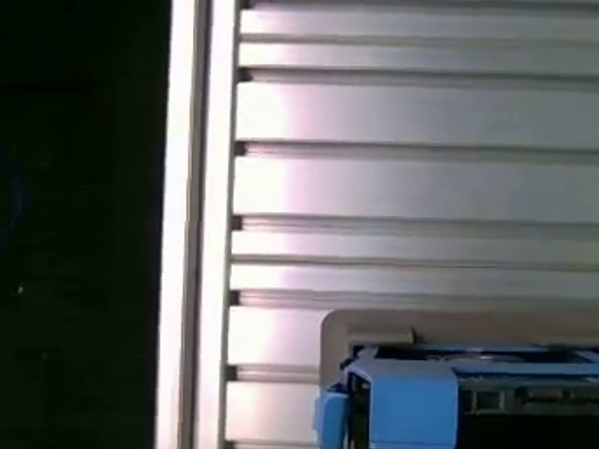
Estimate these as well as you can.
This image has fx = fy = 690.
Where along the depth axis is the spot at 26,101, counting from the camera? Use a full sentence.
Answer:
The camera is separated from the spot at 26,101 by 50 inches.
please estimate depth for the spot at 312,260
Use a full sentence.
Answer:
The distance from the camera to the spot at 312,260 is 14 inches.
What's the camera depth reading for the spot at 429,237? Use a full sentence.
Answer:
The z-distance from the camera to the spot at 429,237 is 14 inches.
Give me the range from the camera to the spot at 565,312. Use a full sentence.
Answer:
The distance from the camera to the spot at 565,312 is 14 inches.
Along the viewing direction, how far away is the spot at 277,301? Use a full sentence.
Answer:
The distance from the camera to the spot at 277,301 comes out to 15 inches.
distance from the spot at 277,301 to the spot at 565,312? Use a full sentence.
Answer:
The spot at 277,301 and the spot at 565,312 are 6 inches apart.
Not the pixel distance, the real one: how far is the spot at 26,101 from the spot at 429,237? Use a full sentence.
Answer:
The 3D distance between the spot at 26,101 and the spot at 429,237 comes to 42 inches.
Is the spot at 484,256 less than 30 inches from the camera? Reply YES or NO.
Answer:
YES
